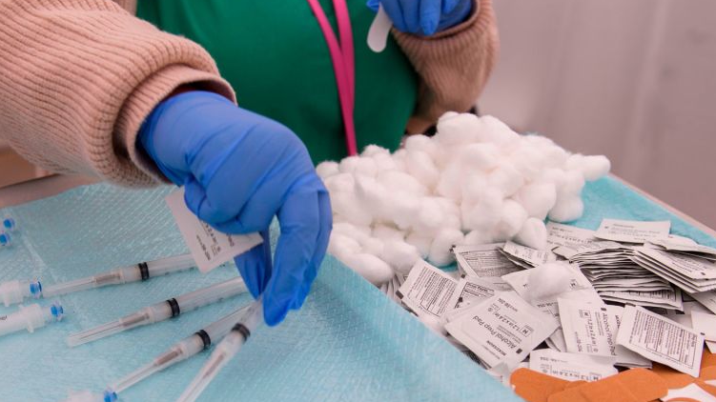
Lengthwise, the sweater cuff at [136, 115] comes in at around 3.3 inches.
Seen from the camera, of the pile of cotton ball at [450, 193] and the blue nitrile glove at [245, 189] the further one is the pile of cotton ball.
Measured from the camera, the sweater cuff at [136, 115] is 21.2 inches away.
